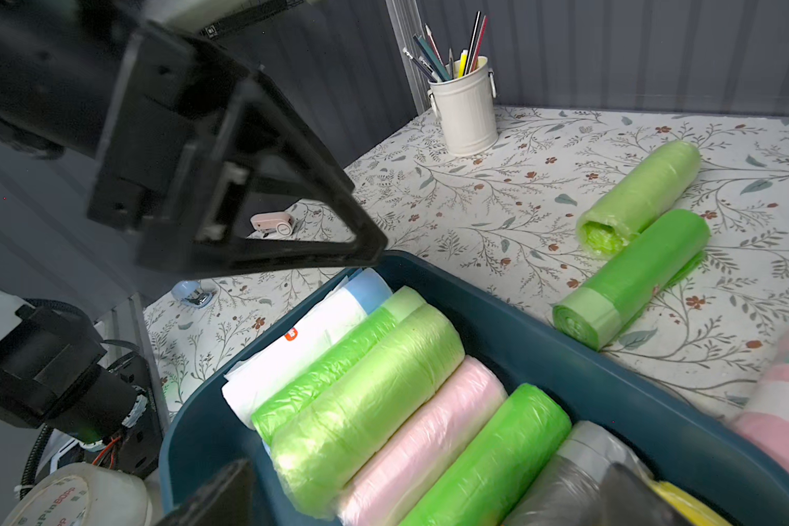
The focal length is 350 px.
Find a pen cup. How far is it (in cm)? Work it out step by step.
Position in the image: (463, 97)
Edges: (438, 119), (492, 100)
Span in pixels = √((492 - 438)² + (119 - 100)²) = 57 px
Real span ≈ 8.8 cm
Depth = focal length × real span / span in pixels = 350 × 8.8 / 57 = 54.0 cm
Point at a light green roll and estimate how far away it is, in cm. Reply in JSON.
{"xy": [338, 431], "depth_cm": 20.5}
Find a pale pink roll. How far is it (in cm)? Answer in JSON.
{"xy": [429, 442], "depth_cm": 22.5}
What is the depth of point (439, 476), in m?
0.221
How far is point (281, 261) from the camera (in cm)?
14.0
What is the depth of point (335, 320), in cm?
28.1
